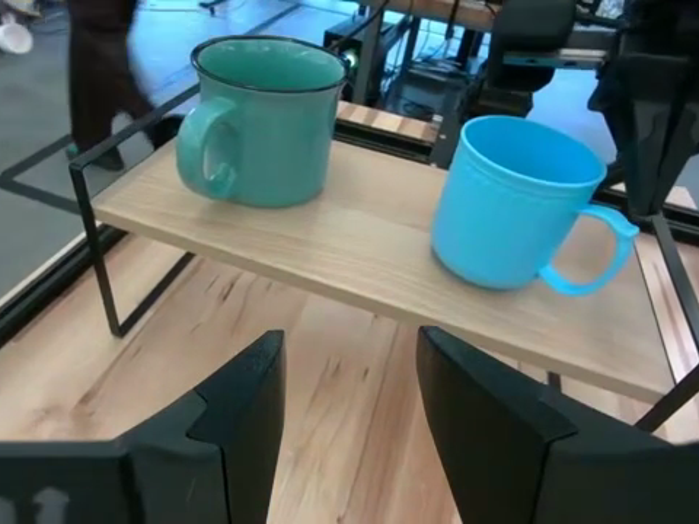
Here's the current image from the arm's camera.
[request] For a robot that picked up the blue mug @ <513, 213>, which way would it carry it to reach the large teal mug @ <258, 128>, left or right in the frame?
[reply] left
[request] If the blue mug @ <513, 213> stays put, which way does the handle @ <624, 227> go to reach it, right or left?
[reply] left
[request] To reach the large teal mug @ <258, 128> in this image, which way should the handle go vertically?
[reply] up
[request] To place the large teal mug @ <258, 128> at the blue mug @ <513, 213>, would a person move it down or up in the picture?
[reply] down
